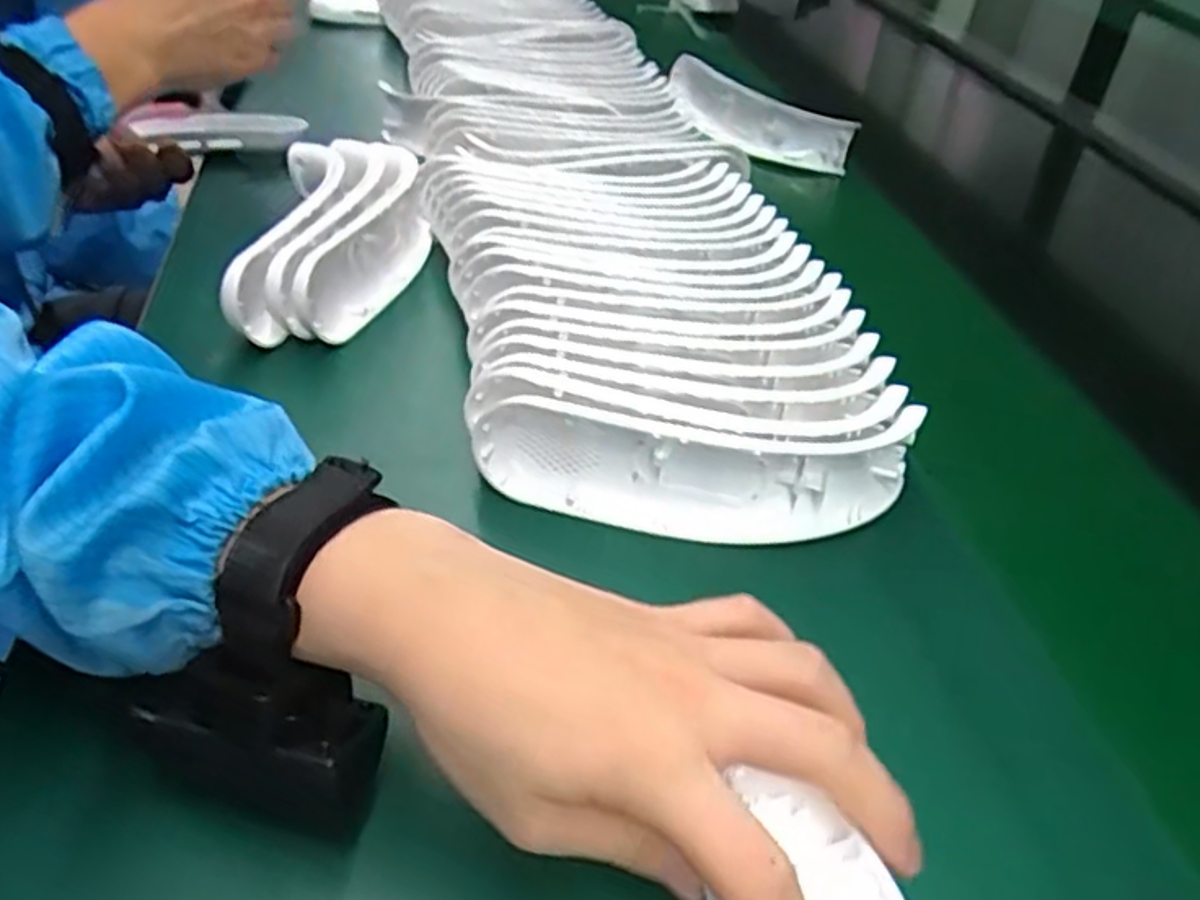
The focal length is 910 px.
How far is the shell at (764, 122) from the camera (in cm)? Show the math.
Opposite edges: (668, 84), (847, 157)
Actual size ≈ 16.8 cm
Apparent size = sqrt((847 - 668)^2 + (157 - 84)^2) = 193 px
Distance from the camera = focal length * actual size / apparent size = 910 * 16.8 / 193 = 79.2 cm
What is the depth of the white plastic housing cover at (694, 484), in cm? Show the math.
Opposite edges: (475, 462), (905, 484)
Actual size ≈ 19.1 cm
Apparent size = sqrt((905 - 475)^2 + (484 - 462)^2) = 431 px
Distance from the camera = focal length * actual size / apparent size = 910 * 19.1 / 431 = 40.3 cm
